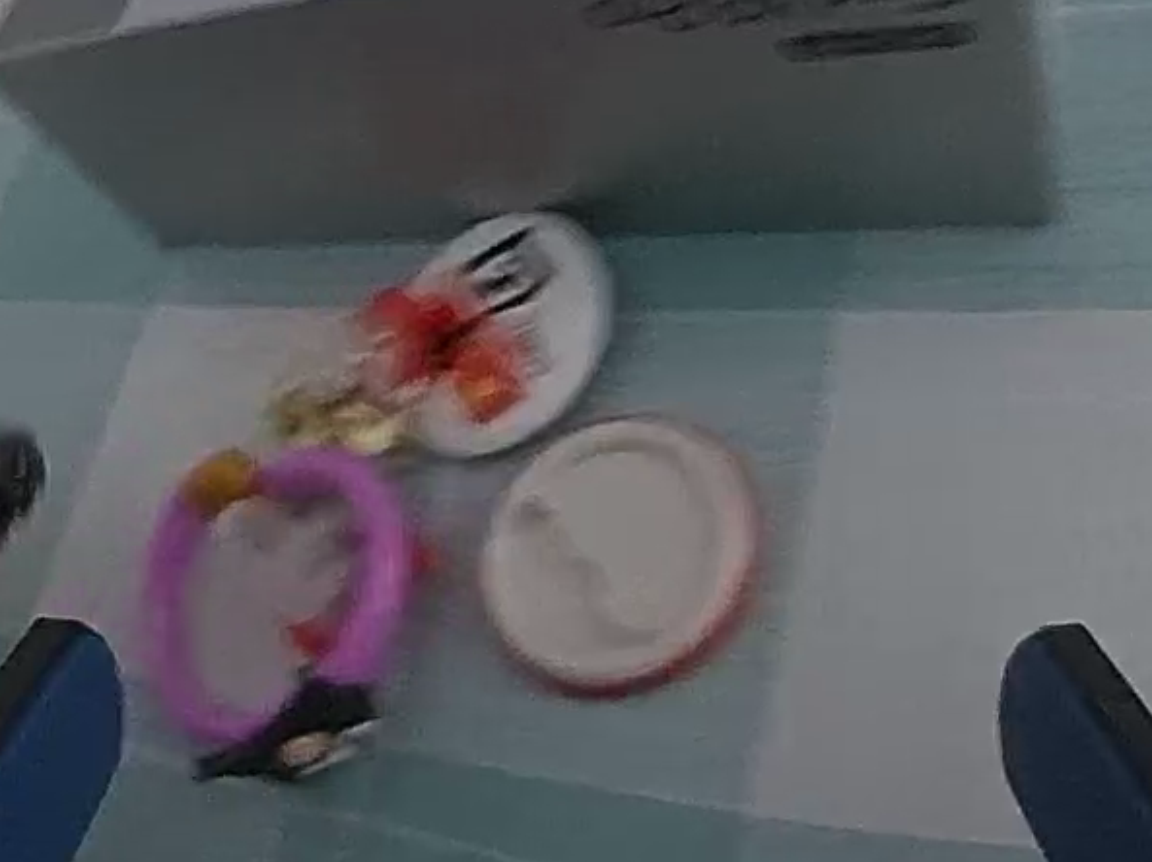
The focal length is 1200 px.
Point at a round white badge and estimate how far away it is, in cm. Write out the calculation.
Position in the image: (626, 544)
Edges: (570, 690), (669, 420)
Span in the image = √((669 - 570)² + (690 - 420)²) = 288 px
True span ≈ 4.2 cm
Depth = focal length × true span / span in the image = 1200 × 4.2 / 288 = 17.5 cm
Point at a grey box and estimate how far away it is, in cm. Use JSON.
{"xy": [420, 26], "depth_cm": 16.4}
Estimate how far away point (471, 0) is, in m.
0.157
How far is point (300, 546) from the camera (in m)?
0.195
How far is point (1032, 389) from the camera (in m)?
0.158
